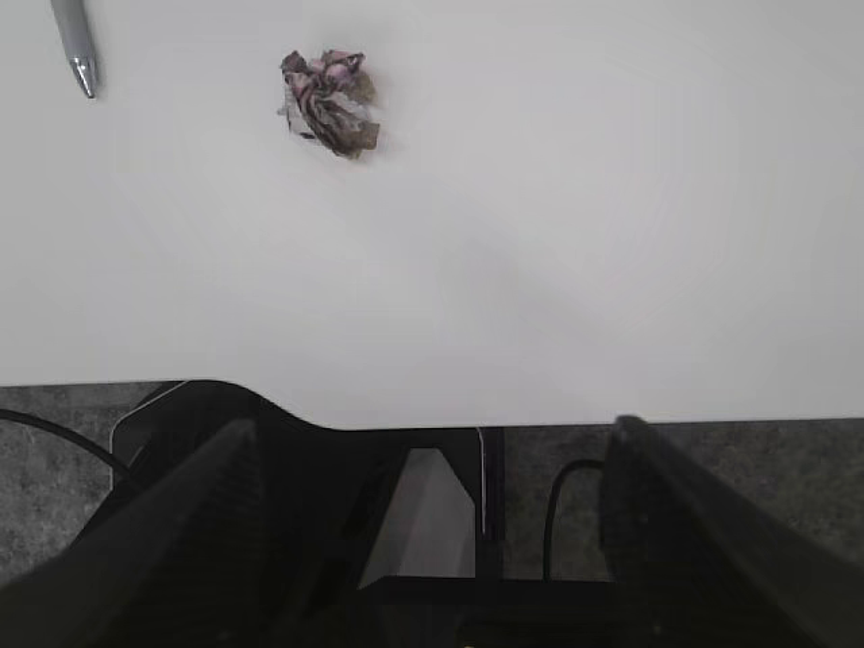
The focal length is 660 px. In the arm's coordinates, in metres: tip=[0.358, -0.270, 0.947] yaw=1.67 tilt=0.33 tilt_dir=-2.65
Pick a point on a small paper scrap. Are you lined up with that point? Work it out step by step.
Small paper scrap: at (328, 91)
Spot straight below the gripper: (470, 309)
Offset right in the picture ~ -0.055 m
Offset up in the picture ~ 0.089 m
Picture right, in the arm's axes = (cos(yaw), sin(yaw)) = (cos(1.67), sin(1.67)) = (-0.099, 0.995)
Picture up, in the arm's axes = (-sin(yaw), cos(yaw)) = (-0.995, -0.099)
Move = offset right * picture right + offset up * picture up = -0.055 * (-0.099, 0.995) + 0.089 * (-0.995, -0.099) = (-0.083, -0.064) m
Goal = tip + move = (0.358, -0.270) + (-0.083, -0.064) = (0.275, -0.334) m
Length of the move = sqrt((-0.083)**2 + (-0.064)**2) = 0.105 m
Lined up (within 0.02 m)? 0.105 >= 0.02, so no
